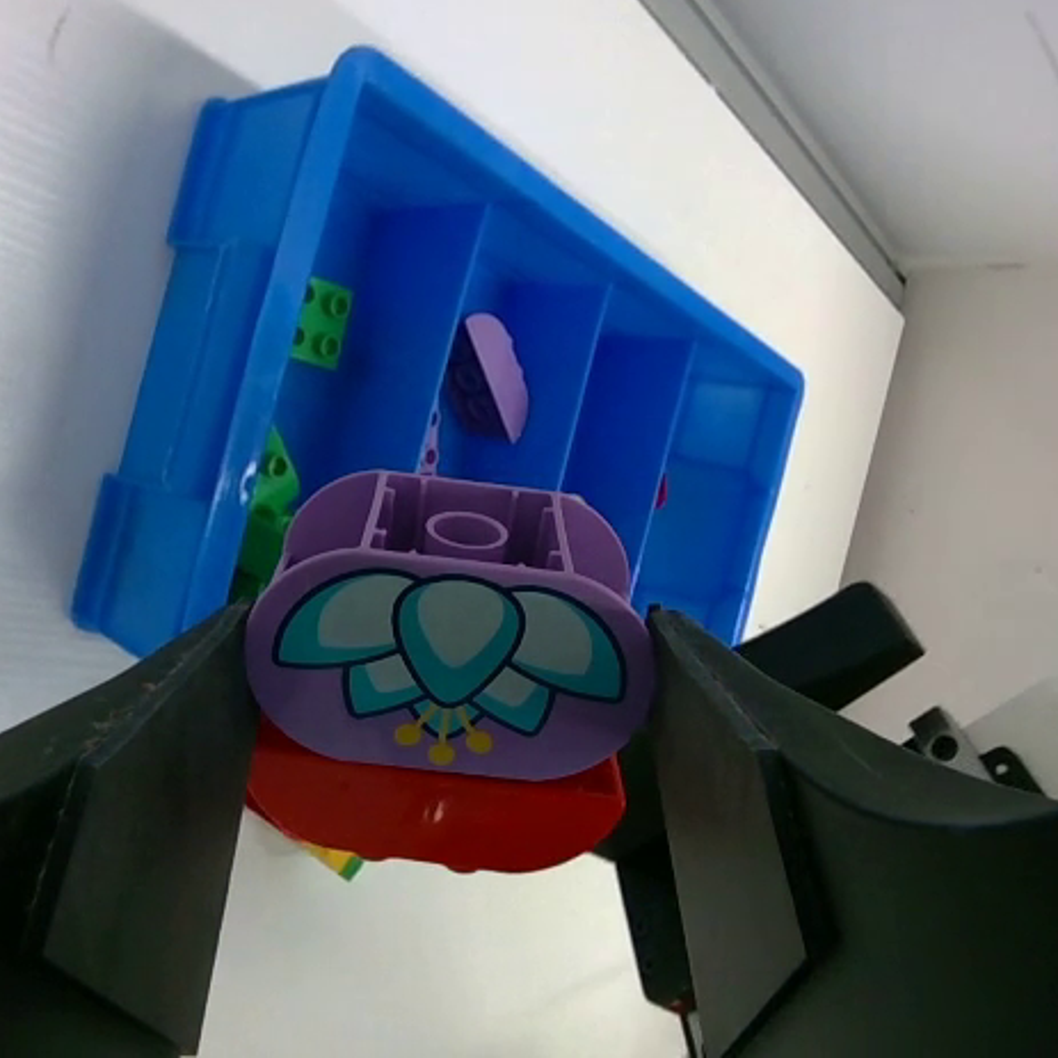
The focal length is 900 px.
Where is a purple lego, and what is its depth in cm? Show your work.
Position in the image: (446, 624)
Edges: (257, 604), (650, 648)
Size in the image = sqrt((650 - 257)**2 + (648 - 604)**2) = 395 px
Actual size ~ 5.7 cm
Depth = focal length * actual size / size in the image = 900 * 5.7 / 395 = 13.0 cm
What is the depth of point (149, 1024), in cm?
9.6
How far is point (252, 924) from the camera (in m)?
0.385
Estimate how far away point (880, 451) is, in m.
0.874
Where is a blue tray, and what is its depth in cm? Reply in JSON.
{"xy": [700, 423], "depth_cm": 52.3}
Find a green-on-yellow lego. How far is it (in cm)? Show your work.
Position in the image: (318, 337)
Edges: (312, 362), (333, 285)
Size in the image = sqrt((333 - 312)**2 + (362 - 285)**2) = 80 px
Actual size ~ 3.0 cm
Depth = focal length * actual size / size in the image = 900 * 3.0 / 80 = 33.8 cm
